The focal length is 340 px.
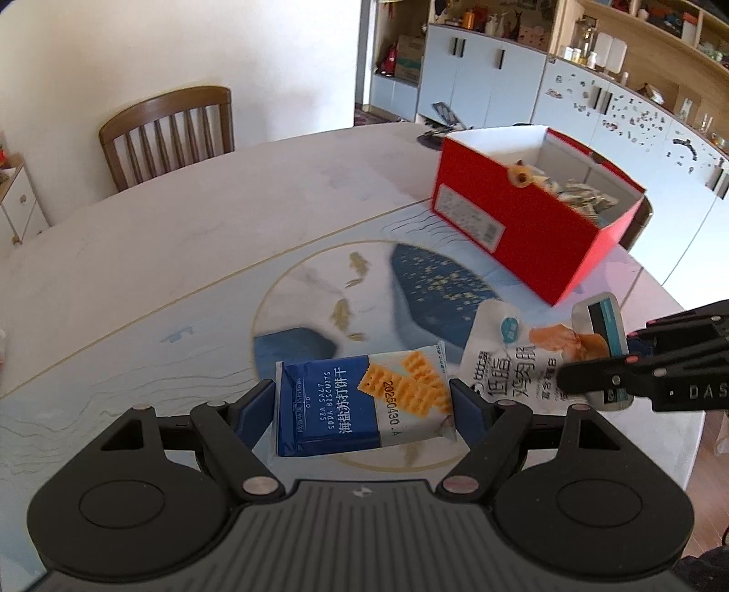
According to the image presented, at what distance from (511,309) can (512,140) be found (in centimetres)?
37.5

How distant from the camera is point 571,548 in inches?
1.44

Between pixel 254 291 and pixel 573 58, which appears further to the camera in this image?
pixel 573 58

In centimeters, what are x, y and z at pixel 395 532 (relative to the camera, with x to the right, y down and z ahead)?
(0.6, 3.8, 4.7)

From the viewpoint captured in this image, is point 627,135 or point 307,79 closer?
point 307,79

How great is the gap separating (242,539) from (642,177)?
216.1cm

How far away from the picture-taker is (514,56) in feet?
5.195

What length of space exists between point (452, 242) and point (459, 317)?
11.6 centimetres

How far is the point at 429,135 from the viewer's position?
0.613 m

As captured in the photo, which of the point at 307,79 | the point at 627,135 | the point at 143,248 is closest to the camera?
the point at 143,248

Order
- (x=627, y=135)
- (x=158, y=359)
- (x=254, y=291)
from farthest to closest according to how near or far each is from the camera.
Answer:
(x=627, y=135), (x=254, y=291), (x=158, y=359)

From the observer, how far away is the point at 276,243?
1.227 feet

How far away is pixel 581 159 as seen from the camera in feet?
1.470

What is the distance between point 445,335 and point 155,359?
0.265m

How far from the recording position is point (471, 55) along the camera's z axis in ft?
5.961

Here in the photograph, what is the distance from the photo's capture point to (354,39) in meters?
1.064

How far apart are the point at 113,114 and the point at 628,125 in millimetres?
2342

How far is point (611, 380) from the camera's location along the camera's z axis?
13.9 centimetres

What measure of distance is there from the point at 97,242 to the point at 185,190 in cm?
15.7

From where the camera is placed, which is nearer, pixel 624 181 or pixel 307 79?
pixel 624 181

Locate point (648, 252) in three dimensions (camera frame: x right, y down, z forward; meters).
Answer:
(1.701, -0.304, 1.471)

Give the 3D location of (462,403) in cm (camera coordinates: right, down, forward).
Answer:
(3.8, 3.8, 12.2)

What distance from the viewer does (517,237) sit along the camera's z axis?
341 millimetres
